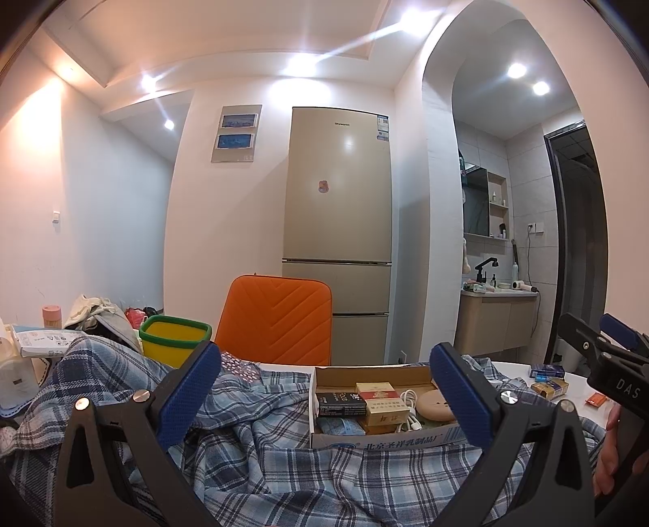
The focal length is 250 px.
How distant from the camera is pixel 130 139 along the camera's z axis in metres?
2.051

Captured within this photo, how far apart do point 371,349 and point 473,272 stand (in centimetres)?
118.5

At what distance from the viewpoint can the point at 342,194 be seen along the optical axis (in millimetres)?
1141

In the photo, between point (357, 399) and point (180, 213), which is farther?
point (180, 213)

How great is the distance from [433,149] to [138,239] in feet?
11.021

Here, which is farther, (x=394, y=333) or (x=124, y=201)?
(x=124, y=201)

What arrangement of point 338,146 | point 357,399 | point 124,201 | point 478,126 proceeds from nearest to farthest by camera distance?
point 357,399 → point 338,146 → point 478,126 → point 124,201

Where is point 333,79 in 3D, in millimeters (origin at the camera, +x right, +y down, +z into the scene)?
(85, -1568, 1606)

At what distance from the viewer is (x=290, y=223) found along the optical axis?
1.124 metres

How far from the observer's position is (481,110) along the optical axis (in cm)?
148.7

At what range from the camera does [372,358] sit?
3.877ft

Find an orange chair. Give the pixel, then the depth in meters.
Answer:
(275, 320), 0.720 meters

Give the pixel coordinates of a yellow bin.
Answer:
(175, 338)

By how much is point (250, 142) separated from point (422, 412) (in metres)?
1.831

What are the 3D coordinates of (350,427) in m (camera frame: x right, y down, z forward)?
(0.034, 0.195, 0.264)

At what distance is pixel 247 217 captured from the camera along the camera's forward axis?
1599mm

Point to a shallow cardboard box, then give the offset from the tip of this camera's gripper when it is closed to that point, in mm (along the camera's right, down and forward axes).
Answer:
[377,439], offset (63, 160, 105)

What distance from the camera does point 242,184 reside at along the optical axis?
1.584 meters

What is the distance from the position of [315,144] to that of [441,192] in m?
0.759

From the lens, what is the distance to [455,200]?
4.199 ft
